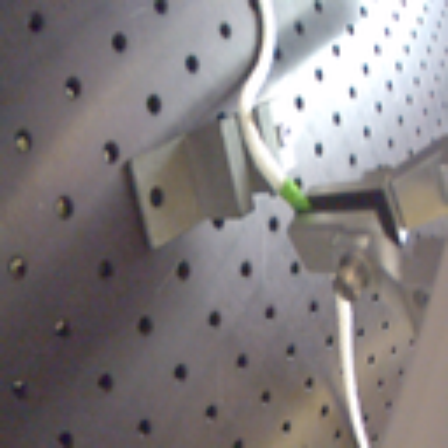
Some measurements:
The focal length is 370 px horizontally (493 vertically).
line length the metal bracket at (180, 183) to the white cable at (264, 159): 3.6 cm
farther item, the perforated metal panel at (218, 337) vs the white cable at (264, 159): the perforated metal panel
